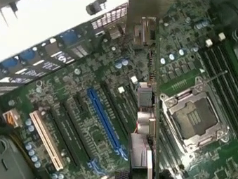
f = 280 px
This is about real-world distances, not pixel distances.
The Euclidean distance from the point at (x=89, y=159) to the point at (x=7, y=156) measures 0.103 meters.
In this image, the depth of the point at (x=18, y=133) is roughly 0.384 meters.
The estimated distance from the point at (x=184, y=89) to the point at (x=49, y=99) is 0.188 meters.
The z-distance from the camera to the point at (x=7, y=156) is 0.346 meters.
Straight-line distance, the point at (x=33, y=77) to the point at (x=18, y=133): 0.082 meters.
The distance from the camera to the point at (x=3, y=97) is 0.386 meters.
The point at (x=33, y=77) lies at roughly 0.367 meters from the camera.
